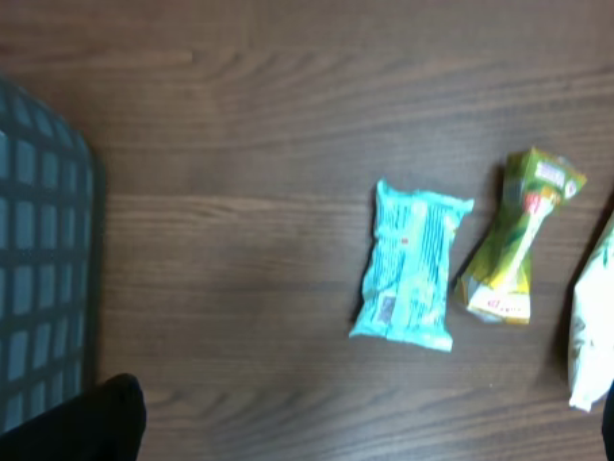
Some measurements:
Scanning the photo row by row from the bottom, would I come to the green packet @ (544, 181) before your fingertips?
no
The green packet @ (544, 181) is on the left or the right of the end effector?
right
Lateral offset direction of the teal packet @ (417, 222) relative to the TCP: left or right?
right
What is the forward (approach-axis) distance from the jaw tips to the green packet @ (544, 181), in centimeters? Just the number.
23.5
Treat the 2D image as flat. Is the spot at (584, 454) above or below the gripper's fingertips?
below
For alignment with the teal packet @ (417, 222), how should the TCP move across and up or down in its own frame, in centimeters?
right by 4.0, then down by 6.6
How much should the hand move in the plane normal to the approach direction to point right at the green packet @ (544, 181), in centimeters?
right by 12.9, then down by 2.7
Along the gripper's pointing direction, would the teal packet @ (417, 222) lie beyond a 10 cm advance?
yes
